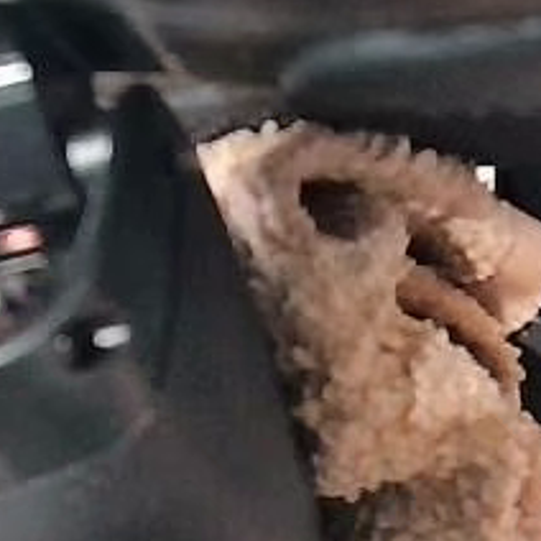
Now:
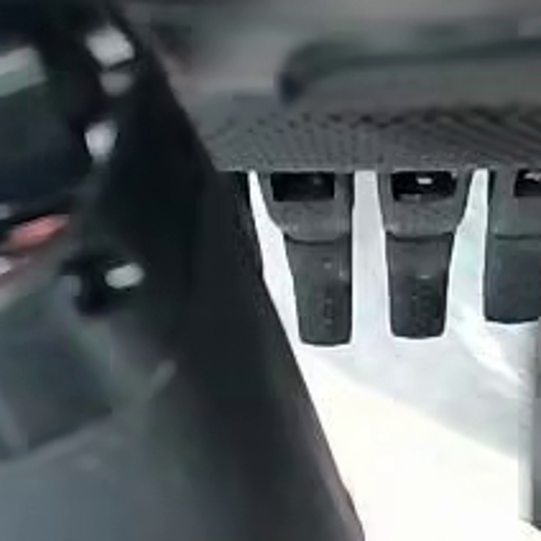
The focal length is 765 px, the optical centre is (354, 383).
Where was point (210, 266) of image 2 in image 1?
on the gripper
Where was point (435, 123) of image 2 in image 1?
on the gripper
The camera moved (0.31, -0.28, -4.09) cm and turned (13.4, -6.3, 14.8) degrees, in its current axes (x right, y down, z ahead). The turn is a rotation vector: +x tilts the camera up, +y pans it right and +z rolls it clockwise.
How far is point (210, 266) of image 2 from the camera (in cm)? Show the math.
In image 1: it moves with the camera, so can't triangulate
Estimated depth ≈ 6.7 cm
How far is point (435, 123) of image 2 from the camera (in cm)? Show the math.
In image 1: it moves with the camera, so can't triangulate
Estimated depth ≈ 7.4 cm
